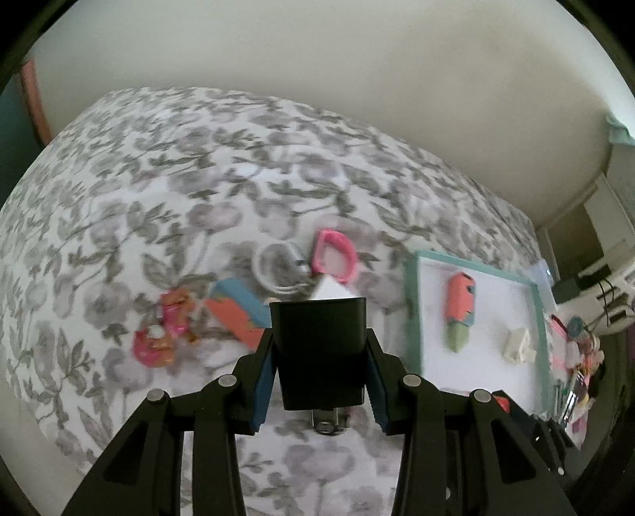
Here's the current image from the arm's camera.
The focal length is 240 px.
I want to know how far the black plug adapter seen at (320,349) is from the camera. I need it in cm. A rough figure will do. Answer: It's roughly 10 cm from the lens.
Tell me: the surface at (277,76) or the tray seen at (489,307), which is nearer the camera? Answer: The tray seen at (489,307) is closer.
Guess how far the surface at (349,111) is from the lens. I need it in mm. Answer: Roughly 428 mm.
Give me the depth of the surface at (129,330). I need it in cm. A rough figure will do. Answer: About 19 cm.
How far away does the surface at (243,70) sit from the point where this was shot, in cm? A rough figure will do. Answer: Maybe 38 cm.
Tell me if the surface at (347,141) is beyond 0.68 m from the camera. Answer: no
